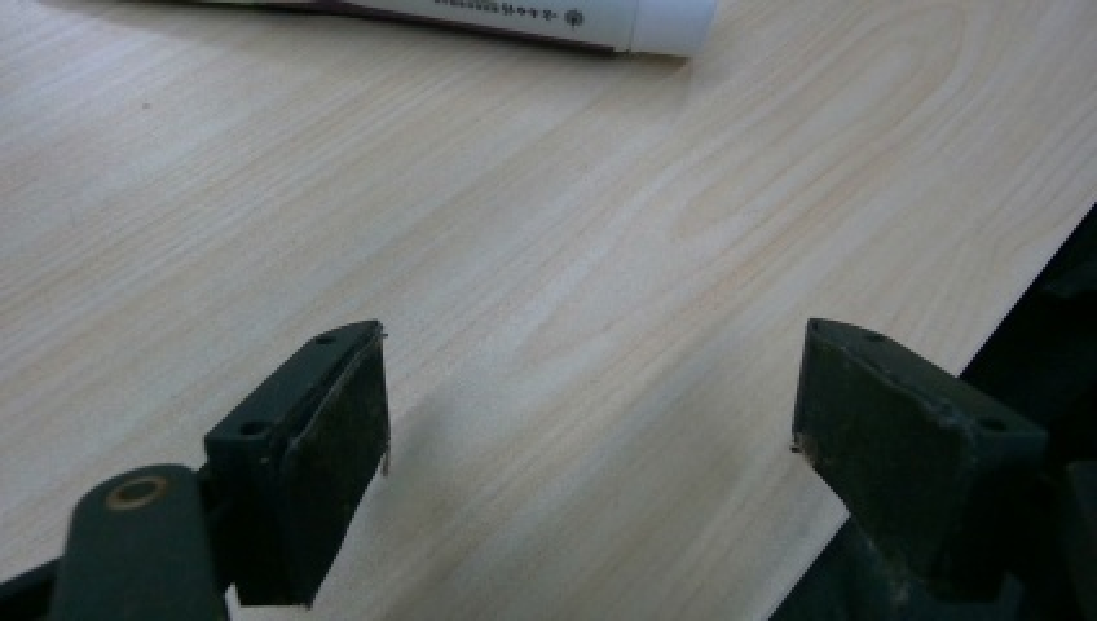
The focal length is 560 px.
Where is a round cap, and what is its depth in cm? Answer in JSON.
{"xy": [684, 29], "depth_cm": 14.5}
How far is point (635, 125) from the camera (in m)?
0.149
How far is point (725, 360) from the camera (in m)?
0.123
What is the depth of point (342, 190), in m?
0.137
